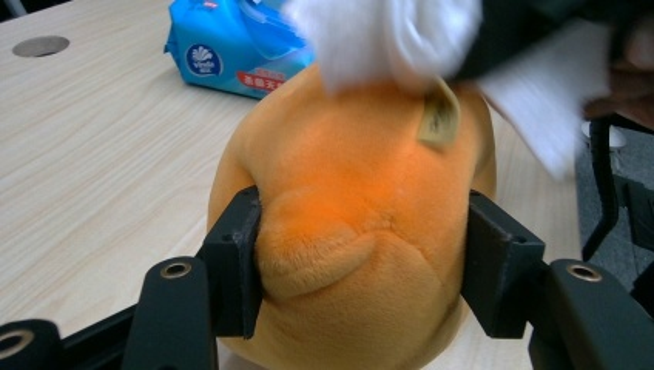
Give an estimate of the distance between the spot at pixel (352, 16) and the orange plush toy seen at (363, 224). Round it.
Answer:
2 in
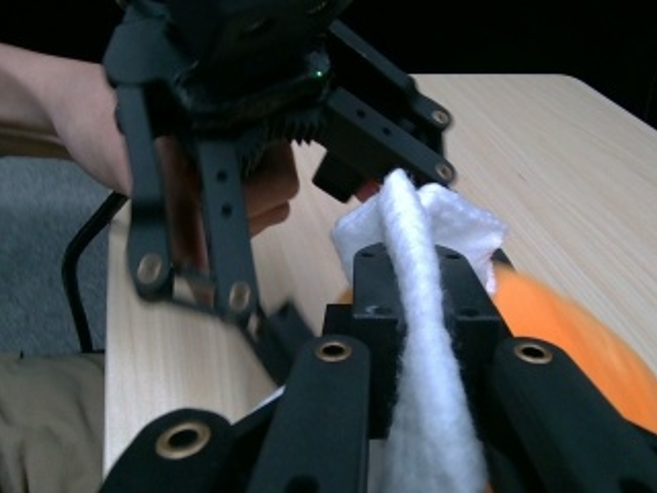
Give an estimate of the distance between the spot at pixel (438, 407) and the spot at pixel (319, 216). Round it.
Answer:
11 in
